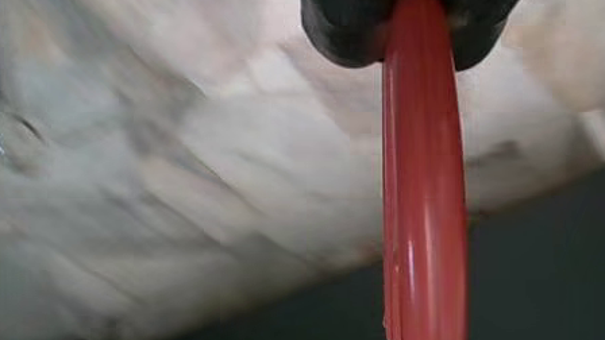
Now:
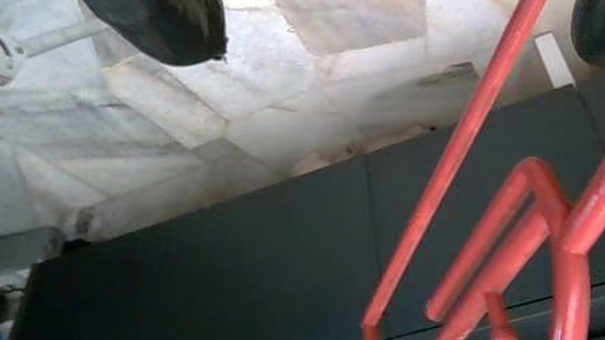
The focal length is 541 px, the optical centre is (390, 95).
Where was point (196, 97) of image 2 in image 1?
[229, 188]
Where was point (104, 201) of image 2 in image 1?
[133, 306]
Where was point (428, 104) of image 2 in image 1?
[472, 187]
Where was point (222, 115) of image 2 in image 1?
[255, 206]
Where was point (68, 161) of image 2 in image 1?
[97, 261]
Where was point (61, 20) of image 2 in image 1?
[97, 112]
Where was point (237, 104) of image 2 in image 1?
[270, 194]
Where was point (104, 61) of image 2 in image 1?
[137, 153]
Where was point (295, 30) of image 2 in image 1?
[330, 113]
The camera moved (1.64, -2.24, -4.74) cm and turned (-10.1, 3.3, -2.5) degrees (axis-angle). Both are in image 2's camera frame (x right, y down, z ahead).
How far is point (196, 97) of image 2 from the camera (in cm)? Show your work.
In image 1: (229, 188)
Lens distortion: small
Without the rotation = (229, 188) rotated by (10.1, -3.3, 2.5) degrees = (195, 85)
Parallax in y = 85 - 97 = -12 px
Pixels from centre = 85 - 95 = -10 px
Depth = (focal length * move down - pixels from centre * move ahead) / parallax = (541 * (-2.24) - (-10) * (-4.74)) / (-12) = (-1211.84 - 47.4) / (-12) = -1259.24 / (-12) = 104.9 cm
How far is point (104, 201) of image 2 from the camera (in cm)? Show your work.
In image 1: (133, 306)
Lens distortion: small
Without the rotation = (133, 306) rotated by (10.1, -3.3, 2.5) degrees = (101, 195)
Parallax in y = 195 - 201 = -6 px, too small to triangulate
Depth by eye ≈ 125.0 cm
